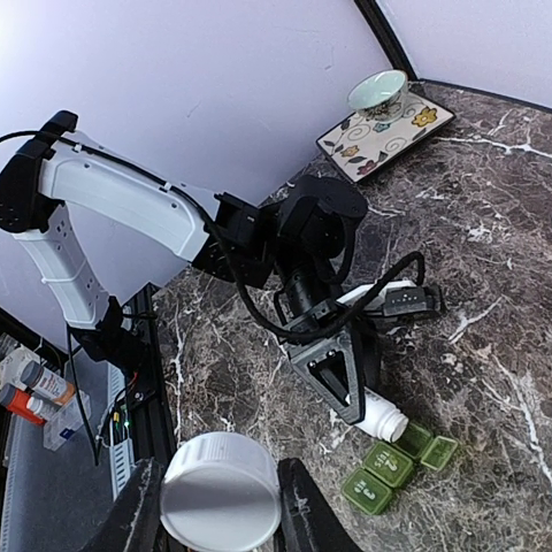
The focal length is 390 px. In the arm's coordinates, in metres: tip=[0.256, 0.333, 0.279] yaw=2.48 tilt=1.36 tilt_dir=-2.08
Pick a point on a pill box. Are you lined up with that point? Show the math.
Pill box: at (400, 461)
Spot straight below the gripper: (219, 476)
Gap right in the picture ≈ 0.002 m
Gap up in the picture ≈ 0.075 m
Picture right, in the arm's axes = (cos(yaw), sin(yaw)) = (cos(2.48), sin(2.48)) = (-0.789, 0.614)
Picture up, in the arm's axes = (-sin(yaw), cos(yaw)) = (-0.614, -0.789)
Move = gap right · picture right + gap up · picture up = 0.002 · (-0.789, 0.614) + 0.075 · (-0.614, -0.789) = (-0.048, -0.058) m
Target = tip + move = (0.256, 0.333) + (-0.048, -0.058) = (0.208, 0.275) m
Distance to move = √((-0.048)² + (-0.058)²) = 0.075 m
Lined up (within 0.02 m)? 0.075 ≥ 0.02, so no
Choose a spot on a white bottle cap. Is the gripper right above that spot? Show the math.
White bottle cap: at (220, 493)
Spot straight below the gripper: (219, 476)
Gap right in the picture ≈ 0.008 m
Gap up in the picture ≈ -0.009 m
Picture right, in the arm's axes = (cos(yaw), sin(yaw)) = (cos(2.48), sin(2.48)) = (-0.789, 0.614)
Picture up, in the arm's axes = (-sin(yaw), cos(yaw)) = (-0.614, -0.789)
Move = gap right · picture right + gap up · picture up = 0.008 · (-0.789, 0.614) + (-0.009) · (-0.614, -0.789) = (-0.001, 0.012) m
Target = tip + move = (0.256, 0.333) + (-0.001, 0.012) = (0.255, 0.345) m
Distance to move = √((-0.001)² + 0.012²) = 0.012 m
Lined up (within 0.02 m)? 0.012 < 0.02, so yes
